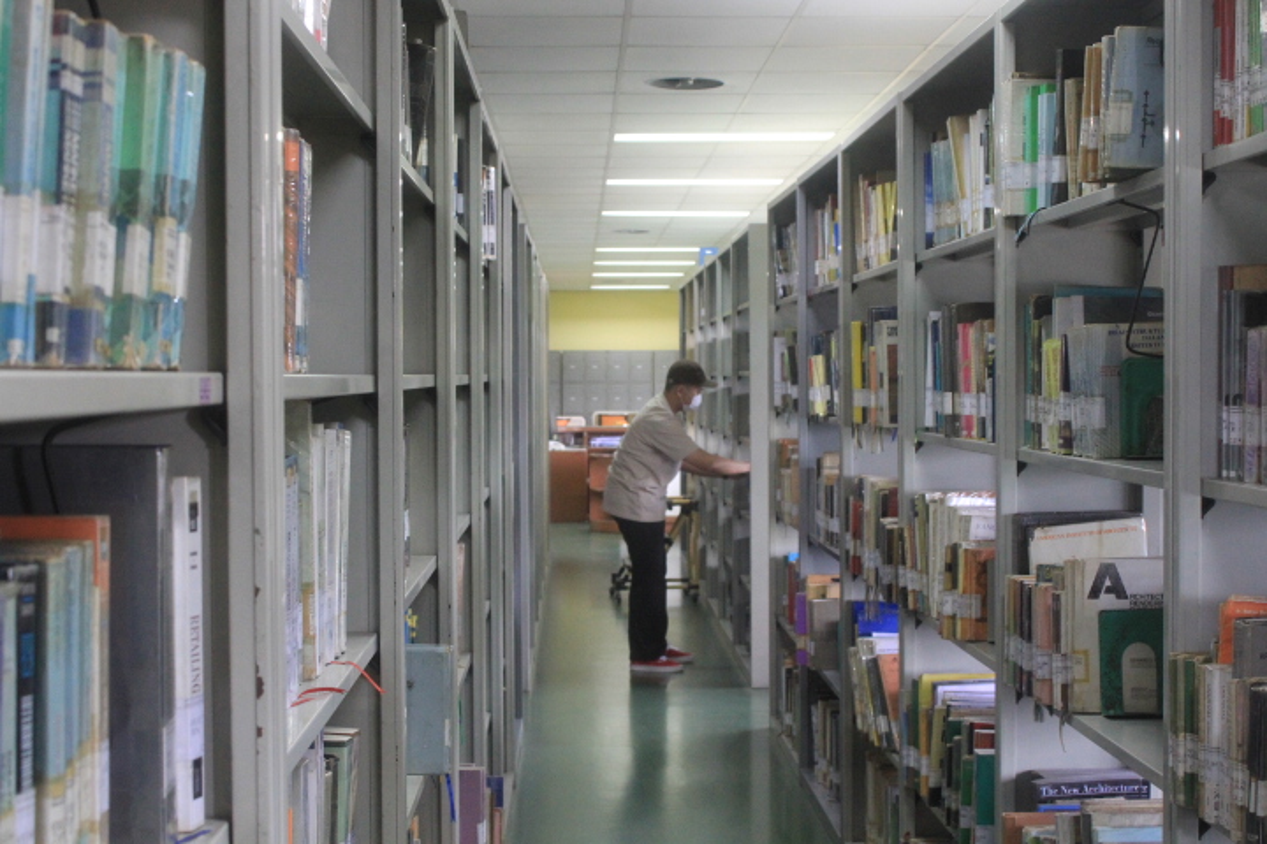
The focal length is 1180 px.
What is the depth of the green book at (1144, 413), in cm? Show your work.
Edge pixels: (1141, 354), (1140, 459)
Real size ≈ 17.9 cm
Size in pixels = sqrt((1141 - 1140)^2 + (459 - 354)^2) = 105 px
Distance = focal length * real size / size in pixels = 1180 * 17.9 / 105 = 201.2 cm
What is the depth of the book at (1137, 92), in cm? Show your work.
Edge pixels: (1137, 26), (1132, 173)
Real size ≈ 23.5 cm
Size in pixels = sqrt((1137 - 1132)^2 + (173 - 26)^2) = 147 px
Distance = focal length * real size / size in pixels = 1180 * 23.5 / 147 = 188.6 cm
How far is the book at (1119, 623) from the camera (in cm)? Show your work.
Edge pixels: (1112, 558), (1112, 715)
Real size ≈ 27.9 cm
Size in pixels = 715 - 558 = 157 px
Distance = focal length * real size / size in pixels = 1180 * 27.9 / 157 = 209.7 cm
